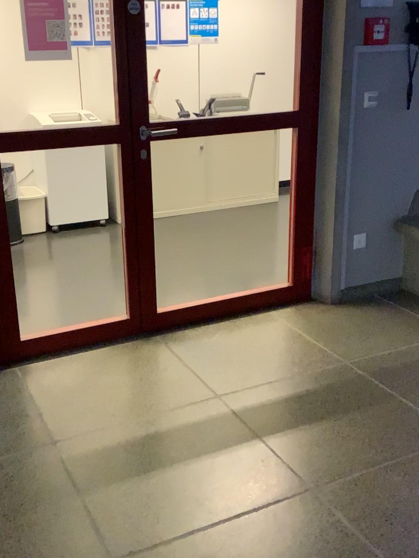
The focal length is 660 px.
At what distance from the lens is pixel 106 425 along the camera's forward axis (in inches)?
105

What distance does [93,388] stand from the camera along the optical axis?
293 cm

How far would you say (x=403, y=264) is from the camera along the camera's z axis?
396 cm

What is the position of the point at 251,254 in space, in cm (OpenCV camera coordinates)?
(30, -18, 474)

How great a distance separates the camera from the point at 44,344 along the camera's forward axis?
3.23m

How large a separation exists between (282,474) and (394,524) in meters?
0.41

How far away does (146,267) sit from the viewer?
11.0 ft

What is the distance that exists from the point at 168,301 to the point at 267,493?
169 centimetres

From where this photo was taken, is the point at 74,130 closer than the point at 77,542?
No

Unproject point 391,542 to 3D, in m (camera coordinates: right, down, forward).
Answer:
(0.55, 0.80, 2.06)

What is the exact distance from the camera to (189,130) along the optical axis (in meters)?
3.26

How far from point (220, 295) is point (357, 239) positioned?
869 mm

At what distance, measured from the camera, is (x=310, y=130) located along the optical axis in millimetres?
3544

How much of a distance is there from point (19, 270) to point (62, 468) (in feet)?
5.30

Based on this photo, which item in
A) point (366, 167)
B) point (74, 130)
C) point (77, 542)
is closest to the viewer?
point (77, 542)

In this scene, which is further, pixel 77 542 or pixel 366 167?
pixel 366 167

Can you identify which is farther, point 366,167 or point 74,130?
point 366,167

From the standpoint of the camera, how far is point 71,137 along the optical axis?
9.75 ft

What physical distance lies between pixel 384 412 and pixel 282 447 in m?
0.50

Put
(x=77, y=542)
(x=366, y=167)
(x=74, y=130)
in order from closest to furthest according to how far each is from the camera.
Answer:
(x=77, y=542)
(x=74, y=130)
(x=366, y=167)

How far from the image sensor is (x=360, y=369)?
10.2ft

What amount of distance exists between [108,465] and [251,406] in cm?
68

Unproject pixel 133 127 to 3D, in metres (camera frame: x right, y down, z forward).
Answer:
(-0.36, -0.72, 3.09)
